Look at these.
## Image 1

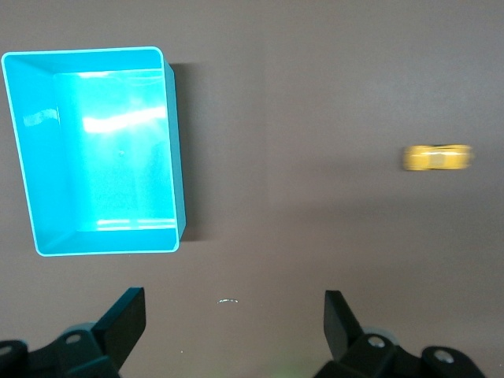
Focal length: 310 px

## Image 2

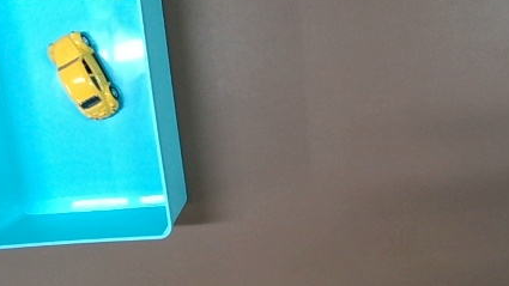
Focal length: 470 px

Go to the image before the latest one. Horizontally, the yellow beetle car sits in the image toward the right.
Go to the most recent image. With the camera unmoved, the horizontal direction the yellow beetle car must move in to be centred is right.
